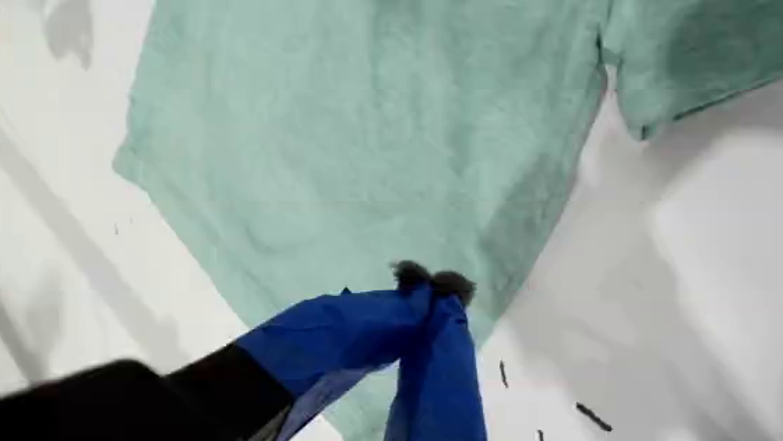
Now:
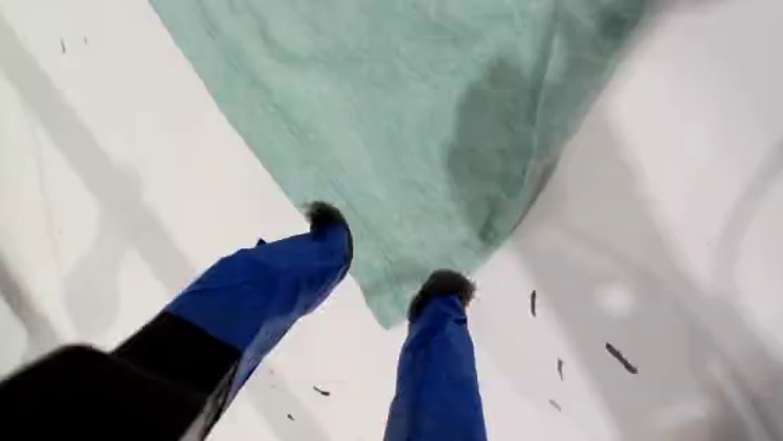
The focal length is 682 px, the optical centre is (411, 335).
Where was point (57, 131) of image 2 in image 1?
[116, 303]
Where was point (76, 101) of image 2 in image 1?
[129, 274]
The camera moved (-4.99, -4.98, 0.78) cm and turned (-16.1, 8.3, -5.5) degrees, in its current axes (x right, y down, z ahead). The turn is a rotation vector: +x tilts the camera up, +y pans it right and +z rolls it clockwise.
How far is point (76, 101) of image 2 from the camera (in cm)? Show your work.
In image 1: (129, 274)
Lens distortion: small
With the camera's turn undone = (129, 274) rotated by (16.1, -8.3, 5.5) degrees = (-5, 19)
Parallax in y = 19 - 101 = -82 px
Pixels from centre = 19 - 335 = -316 px
Depth = (focal length · move down - pixels from centre · move ahead) / parallax = (682 · (-4.98) - (-316) · 0.78) / (-82) = (-3396.36 - (-246.48)) / (-82) = -3149.88 / (-82) = 38.4 cm
